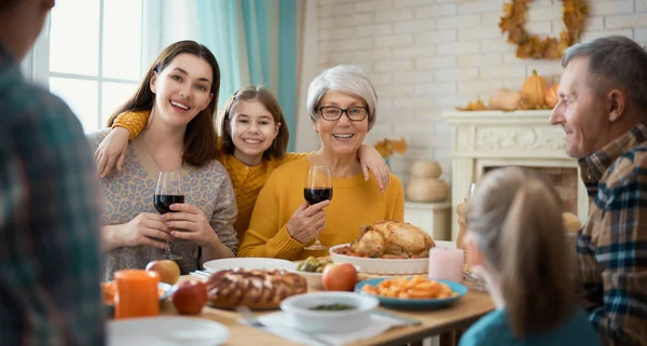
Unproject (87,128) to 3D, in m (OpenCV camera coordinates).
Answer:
(-1.46, -0.27, 4.14)

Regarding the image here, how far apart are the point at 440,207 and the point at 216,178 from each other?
8.28 feet

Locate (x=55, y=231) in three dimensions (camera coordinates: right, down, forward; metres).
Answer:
(-0.29, 0.06, 0.73)

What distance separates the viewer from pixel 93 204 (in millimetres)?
776

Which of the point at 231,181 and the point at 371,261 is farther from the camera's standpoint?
the point at 231,181

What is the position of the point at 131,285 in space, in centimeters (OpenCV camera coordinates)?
(-42, 24, 145)

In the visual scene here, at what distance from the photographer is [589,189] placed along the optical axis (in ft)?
5.98

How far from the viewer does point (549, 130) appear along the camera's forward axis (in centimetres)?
442

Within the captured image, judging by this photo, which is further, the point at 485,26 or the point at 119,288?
the point at 485,26

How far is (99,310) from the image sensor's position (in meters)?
0.79

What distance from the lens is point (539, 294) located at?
1.16m

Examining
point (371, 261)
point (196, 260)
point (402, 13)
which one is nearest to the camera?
point (371, 261)

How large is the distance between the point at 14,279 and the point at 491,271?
83 cm

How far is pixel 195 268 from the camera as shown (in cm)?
257

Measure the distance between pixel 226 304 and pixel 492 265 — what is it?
0.64 m

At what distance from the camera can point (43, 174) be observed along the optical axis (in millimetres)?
728

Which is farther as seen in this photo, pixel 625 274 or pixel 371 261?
pixel 371 261

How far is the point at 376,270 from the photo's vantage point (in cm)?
194

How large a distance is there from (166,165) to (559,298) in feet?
5.82

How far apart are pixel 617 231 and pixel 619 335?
0.23 meters

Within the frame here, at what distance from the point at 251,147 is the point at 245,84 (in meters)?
2.13

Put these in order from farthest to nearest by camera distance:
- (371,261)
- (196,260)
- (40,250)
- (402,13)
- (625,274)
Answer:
(402,13)
(196,260)
(371,261)
(625,274)
(40,250)

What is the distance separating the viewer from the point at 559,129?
4371mm
